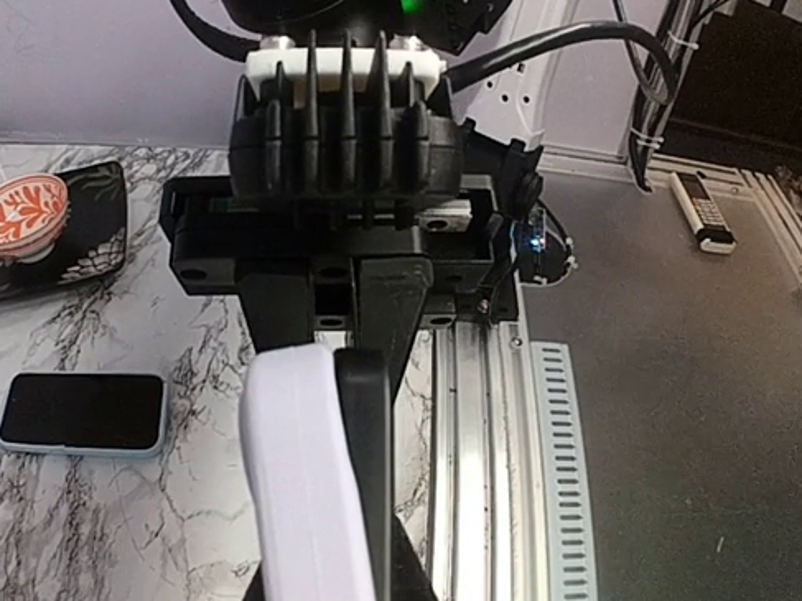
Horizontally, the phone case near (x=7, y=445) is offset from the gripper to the left.
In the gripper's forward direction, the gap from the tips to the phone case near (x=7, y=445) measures 221 mm.
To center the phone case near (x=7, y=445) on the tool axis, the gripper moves 273 mm to the left and 222 mm down.
